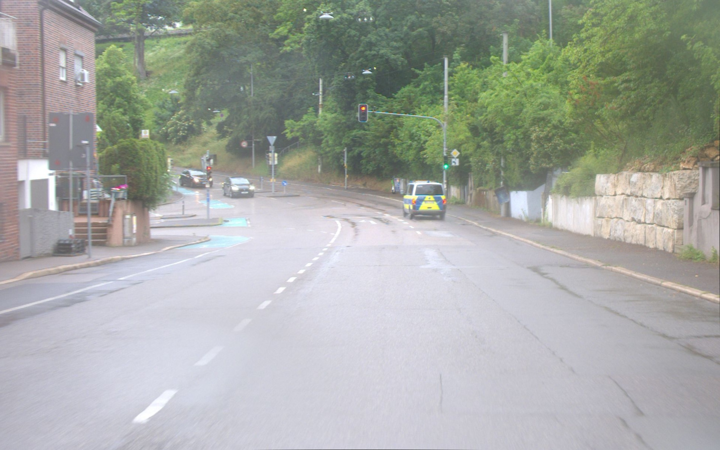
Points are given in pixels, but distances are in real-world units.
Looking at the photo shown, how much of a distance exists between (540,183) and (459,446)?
5336 cm

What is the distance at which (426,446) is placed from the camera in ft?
26.0

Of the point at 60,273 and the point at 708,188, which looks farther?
the point at 708,188

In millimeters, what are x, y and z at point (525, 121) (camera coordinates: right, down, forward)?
(8031, -4706, 61392)

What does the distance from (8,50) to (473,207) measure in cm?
4856

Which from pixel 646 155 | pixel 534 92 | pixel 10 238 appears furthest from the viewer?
pixel 534 92

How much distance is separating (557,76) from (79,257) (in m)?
34.1

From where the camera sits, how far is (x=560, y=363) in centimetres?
1201

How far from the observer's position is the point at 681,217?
102 ft

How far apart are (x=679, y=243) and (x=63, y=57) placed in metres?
23.4

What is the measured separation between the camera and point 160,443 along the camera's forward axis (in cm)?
799

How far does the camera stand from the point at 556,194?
5565 centimetres

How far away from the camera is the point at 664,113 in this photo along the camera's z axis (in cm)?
4042

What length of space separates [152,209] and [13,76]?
18.2m

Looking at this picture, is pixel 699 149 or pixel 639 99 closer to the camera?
pixel 699 149

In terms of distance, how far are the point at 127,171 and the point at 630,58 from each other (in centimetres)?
2006

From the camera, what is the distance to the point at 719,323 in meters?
16.0

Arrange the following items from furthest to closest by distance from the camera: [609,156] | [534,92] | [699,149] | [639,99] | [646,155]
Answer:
[534,92], [609,156], [646,155], [639,99], [699,149]

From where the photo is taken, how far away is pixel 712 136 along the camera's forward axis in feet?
105

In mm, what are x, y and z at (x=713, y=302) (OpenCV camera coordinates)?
(5272, 1208, 19053)

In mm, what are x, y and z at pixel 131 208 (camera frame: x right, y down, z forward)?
(-7721, -397, 43877)

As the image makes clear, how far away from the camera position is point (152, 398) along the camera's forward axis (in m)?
9.83

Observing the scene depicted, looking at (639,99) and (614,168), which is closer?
(639,99)
